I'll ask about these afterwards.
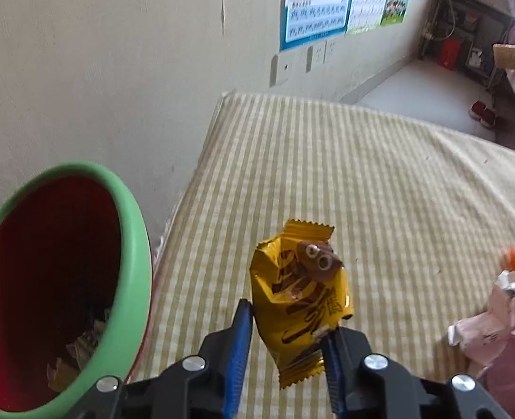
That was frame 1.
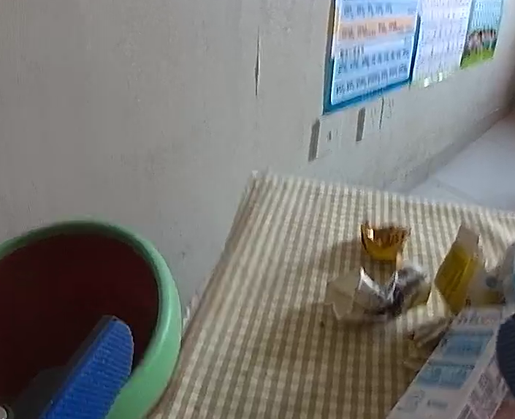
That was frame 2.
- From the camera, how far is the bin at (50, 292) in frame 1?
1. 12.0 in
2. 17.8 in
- 1
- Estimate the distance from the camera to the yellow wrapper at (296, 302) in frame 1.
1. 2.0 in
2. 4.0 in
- 2
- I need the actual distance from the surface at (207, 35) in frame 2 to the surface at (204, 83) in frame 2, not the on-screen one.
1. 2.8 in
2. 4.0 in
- 1
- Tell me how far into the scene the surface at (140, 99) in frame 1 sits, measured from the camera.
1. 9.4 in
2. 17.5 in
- 2
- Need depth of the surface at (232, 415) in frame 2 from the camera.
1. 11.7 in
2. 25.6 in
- 1
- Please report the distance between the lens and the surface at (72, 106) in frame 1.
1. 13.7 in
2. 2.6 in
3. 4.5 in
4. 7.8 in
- 1
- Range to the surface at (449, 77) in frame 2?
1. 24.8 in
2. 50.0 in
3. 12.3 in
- 2
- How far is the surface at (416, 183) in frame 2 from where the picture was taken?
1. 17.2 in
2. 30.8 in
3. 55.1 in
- 3
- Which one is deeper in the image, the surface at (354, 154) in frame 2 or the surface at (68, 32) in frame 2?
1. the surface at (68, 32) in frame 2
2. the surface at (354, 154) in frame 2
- 2
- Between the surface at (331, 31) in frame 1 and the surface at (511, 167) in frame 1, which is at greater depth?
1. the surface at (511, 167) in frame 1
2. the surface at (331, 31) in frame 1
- 2
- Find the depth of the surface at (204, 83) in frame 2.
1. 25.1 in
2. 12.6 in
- 1
